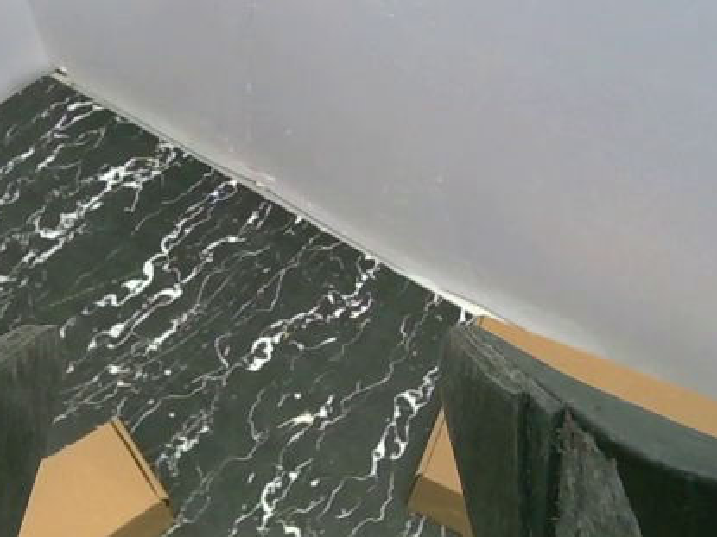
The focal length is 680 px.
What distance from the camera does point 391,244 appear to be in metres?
0.804

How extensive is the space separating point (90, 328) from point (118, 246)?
0.384 feet

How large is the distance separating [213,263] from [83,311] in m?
0.155

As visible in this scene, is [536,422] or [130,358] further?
[130,358]

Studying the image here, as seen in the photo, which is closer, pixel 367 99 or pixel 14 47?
pixel 367 99

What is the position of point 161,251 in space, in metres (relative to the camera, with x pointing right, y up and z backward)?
(-0.233, 0.020, -0.785)

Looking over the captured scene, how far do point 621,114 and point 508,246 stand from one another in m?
0.192

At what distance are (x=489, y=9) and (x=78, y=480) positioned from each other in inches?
20.62

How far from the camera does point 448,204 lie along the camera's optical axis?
72.6 centimetres

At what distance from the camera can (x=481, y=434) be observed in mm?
124

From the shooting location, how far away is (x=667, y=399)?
64.7 cm

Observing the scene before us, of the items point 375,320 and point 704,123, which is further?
point 375,320

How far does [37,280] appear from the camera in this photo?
74.6 centimetres

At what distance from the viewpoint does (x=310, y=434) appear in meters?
0.663

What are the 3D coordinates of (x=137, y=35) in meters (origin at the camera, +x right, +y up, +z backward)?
(-0.280, 0.296, -0.831)

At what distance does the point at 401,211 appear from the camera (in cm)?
77.0

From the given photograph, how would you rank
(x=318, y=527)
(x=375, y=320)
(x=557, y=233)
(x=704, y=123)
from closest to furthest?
(x=704, y=123), (x=318, y=527), (x=557, y=233), (x=375, y=320)

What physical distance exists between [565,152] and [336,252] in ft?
0.969

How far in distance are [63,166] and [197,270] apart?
26.0 centimetres

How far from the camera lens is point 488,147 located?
65.4cm

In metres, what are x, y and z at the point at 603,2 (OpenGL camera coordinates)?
(0.179, 0.195, -0.514)

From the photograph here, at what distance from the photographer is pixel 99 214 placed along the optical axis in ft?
2.670

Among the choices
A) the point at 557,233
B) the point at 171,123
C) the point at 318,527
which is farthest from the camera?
the point at 171,123
